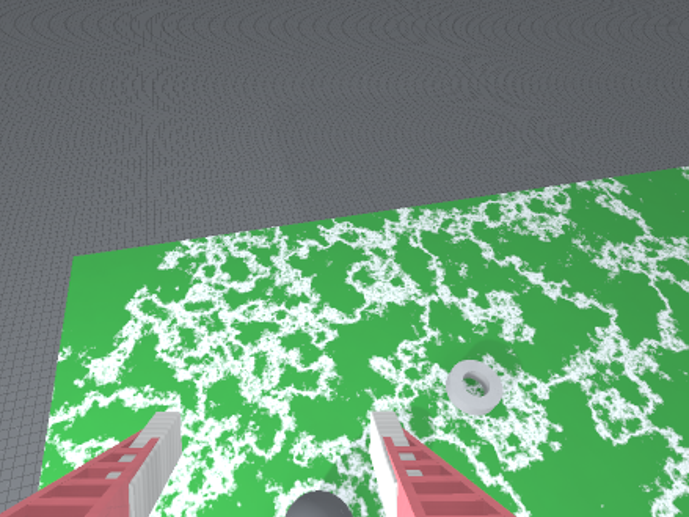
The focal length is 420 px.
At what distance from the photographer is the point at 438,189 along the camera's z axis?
5.903 feet

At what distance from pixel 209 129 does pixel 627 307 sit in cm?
181.8

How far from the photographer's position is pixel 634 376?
551 millimetres

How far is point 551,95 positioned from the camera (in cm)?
243.7

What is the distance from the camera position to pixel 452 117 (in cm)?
219.9

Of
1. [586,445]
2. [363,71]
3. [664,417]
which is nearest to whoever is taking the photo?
[586,445]

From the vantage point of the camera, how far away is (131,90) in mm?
2137

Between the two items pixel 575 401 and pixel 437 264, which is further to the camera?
pixel 437 264

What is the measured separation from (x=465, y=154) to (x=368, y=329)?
161.8 cm

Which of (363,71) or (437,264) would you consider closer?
(437,264)

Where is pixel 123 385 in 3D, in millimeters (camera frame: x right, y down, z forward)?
(-260, 150, 478)

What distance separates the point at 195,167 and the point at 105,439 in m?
1.498

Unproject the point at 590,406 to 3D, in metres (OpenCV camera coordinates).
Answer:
(0.295, 0.178, 0.518)

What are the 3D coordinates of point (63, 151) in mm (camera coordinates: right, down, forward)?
(-1211, -460, 1764)

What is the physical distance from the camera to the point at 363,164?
73.79 inches

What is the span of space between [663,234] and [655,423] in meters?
0.366

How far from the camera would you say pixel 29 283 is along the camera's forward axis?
4.284ft

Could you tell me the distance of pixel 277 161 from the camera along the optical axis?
1.840 metres

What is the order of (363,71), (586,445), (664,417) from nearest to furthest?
1. (586,445)
2. (664,417)
3. (363,71)

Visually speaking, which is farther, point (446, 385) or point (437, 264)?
point (437, 264)

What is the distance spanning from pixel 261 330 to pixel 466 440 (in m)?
0.278

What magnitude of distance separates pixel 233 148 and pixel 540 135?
1.488 m

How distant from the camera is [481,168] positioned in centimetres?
192.0
